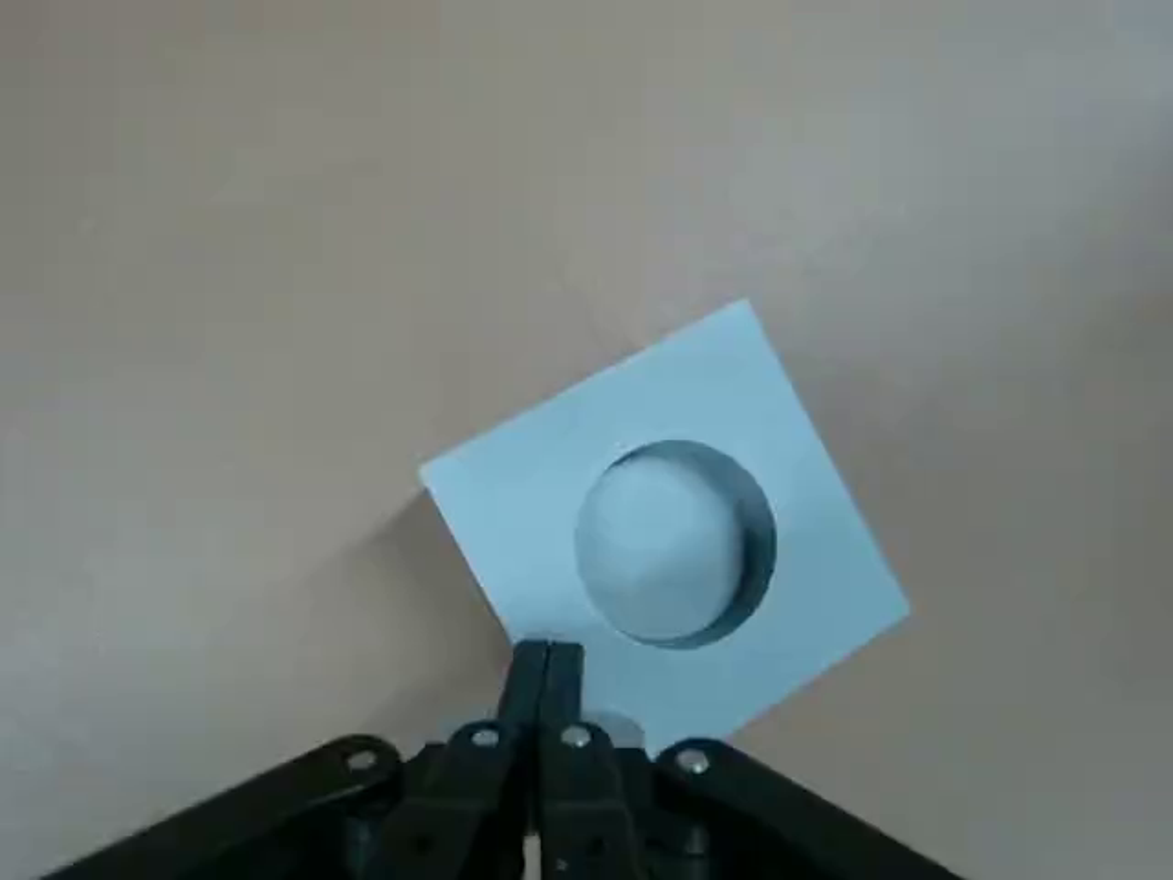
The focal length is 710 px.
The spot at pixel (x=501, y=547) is 0.081 m above the table.
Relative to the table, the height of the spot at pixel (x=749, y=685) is 0.080 m.
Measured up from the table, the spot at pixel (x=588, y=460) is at 0.080 m.
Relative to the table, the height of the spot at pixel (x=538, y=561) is 0.081 m.
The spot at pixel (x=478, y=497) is 0.081 m above the table.
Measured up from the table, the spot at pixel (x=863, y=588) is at 0.079 m.
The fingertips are 0.086 m off the table.
